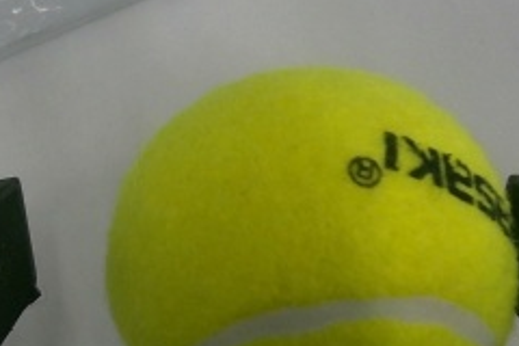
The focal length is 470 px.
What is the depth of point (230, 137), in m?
0.061
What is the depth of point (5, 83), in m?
0.126
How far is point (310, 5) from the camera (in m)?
0.123
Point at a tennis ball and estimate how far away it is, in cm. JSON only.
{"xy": [312, 260], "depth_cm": 5.4}
